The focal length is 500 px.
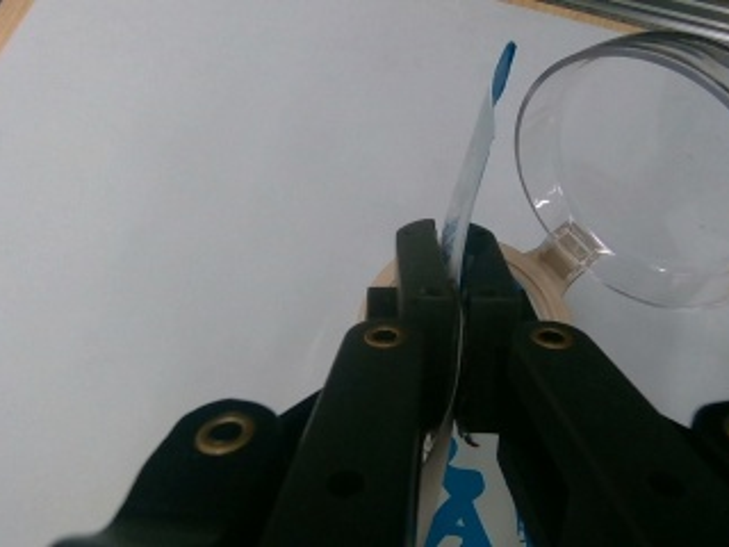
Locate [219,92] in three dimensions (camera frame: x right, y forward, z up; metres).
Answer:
(-0.094, 0.333, 0.119)

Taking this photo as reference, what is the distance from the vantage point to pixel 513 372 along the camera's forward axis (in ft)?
0.246

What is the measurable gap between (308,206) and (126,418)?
15.5 cm

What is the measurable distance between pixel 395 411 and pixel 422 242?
5.4 cm

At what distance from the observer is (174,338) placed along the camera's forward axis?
290mm

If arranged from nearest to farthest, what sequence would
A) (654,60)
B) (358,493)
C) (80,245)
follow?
(358,493)
(654,60)
(80,245)

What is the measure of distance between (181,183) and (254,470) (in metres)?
0.290

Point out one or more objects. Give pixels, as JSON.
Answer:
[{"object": "clear round dish", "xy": [666, 160]}]

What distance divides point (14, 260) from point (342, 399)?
326mm

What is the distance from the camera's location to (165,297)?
0.977ft

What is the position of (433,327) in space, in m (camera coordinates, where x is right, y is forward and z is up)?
(0.012, 0.087, -0.009)

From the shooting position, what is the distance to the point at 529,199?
0.539 ft

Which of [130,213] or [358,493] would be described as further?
[130,213]

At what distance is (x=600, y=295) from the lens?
0.267 meters

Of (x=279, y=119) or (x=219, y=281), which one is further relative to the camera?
(x=279, y=119)

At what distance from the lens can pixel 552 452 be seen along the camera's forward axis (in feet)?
0.206

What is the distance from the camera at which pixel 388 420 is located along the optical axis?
61 mm

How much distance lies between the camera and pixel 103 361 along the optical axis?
0.957 ft
